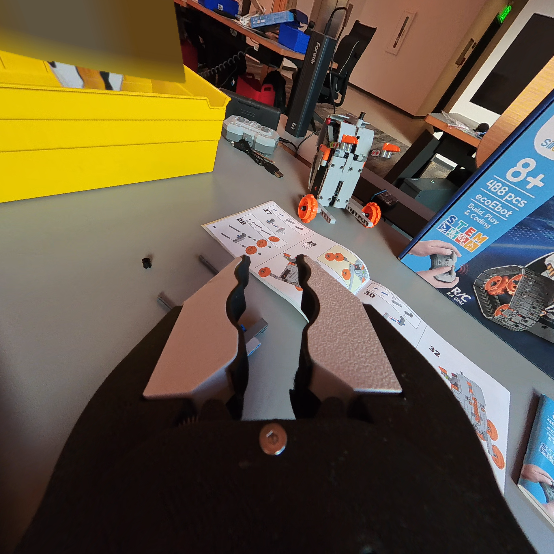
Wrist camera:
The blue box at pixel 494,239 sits 26 centimetres from the camera.
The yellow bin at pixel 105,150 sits 24 centimetres from the camera.
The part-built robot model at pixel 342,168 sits 34 centimetres from the camera.
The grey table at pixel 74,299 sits 19 centimetres from the camera.
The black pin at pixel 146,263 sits 22 centimetres from the camera.
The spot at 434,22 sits 484 centimetres from the camera.
